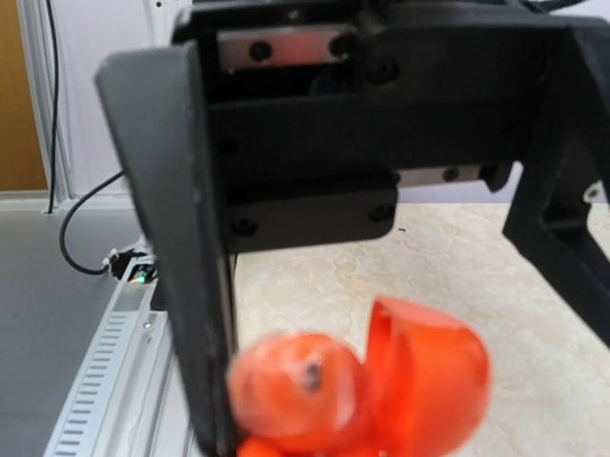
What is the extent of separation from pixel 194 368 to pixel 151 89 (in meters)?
0.052

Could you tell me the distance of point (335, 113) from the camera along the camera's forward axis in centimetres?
11.6

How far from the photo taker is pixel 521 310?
1.648 ft

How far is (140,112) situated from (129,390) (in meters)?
0.370

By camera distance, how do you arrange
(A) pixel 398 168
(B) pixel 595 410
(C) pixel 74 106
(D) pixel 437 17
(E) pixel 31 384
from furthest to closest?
1. (C) pixel 74 106
2. (E) pixel 31 384
3. (B) pixel 595 410
4. (A) pixel 398 168
5. (D) pixel 437 17

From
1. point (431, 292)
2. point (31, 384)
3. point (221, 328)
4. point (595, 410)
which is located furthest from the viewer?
point (431, 292)

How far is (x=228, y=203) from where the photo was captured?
0.416ft

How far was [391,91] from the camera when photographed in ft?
0.354

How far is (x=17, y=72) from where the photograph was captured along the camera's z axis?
658mm

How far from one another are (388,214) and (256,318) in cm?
37.7

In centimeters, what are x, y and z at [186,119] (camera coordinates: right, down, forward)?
(-2.0, -2.0, 8.5)

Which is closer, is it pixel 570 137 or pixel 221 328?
pixel 221 328

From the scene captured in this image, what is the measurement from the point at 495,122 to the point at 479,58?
25 mm

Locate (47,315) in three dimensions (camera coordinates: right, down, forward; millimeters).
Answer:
(-273, 94, 486)

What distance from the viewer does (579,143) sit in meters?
0.108

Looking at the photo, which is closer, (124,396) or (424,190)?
(124,396)

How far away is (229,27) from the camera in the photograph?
10.7 cm

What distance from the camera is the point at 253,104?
0.365ft

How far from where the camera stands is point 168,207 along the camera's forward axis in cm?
7.9

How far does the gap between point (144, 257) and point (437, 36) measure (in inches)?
21.70

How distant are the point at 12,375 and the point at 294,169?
414 millimetres

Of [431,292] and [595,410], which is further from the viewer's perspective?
[431,292]

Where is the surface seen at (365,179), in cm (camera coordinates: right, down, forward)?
(1.8, -1.3, 13.1)
